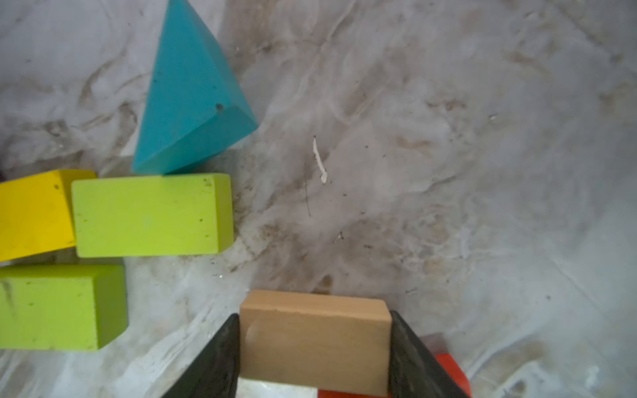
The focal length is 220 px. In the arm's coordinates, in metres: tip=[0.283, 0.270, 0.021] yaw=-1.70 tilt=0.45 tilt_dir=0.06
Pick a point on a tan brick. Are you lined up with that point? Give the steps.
Tan brick: pixel (315, 345)
Where the gripper would land: (315, 325)
Error right in the image ~ 0.001 m
Error up in the image ~ -0.001 m
Image right, in the arm's axes = (cos(yaw), sin(yaw)) = (cos(-1.70), sin(-1.70)) = (-0.129, -0.992)
Image up, in the arm's axes = (-sin(yaw), cos(yaw)) = (0.992, -0.129)
Move = error right * image right + error up * image up = 0.001 * (-0.129, -0.992) + (-0.001) * (0.992, -0.129) = (-0.001, -0.001) m
New position = tip + move = (0.283, 0.270) + (-0.001, -0.001) = (0.282, 0.269) m
Distance to move = sqrt((-0.001)**2 + (-0.001)**2) = 0.001 m
Lined up (within 0.02 m)? 0.001 < 0.02, so yes
